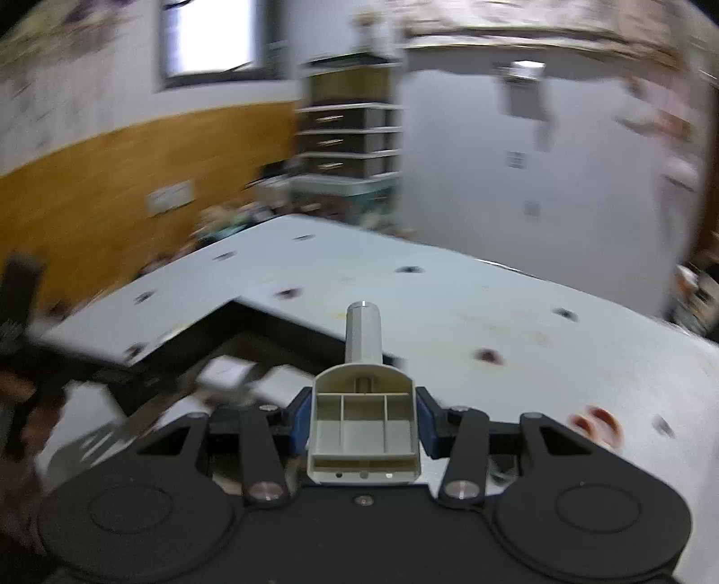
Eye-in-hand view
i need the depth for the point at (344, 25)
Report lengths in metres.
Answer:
1.021 metres.
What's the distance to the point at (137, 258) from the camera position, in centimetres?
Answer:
100.3 centimetres.
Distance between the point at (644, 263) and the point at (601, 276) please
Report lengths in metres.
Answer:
0.179 metres.
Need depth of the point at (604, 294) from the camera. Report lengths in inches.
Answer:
38.5 inches.
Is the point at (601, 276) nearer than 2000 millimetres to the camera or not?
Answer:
Yes.
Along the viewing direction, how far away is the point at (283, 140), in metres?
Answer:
1.390 metres.
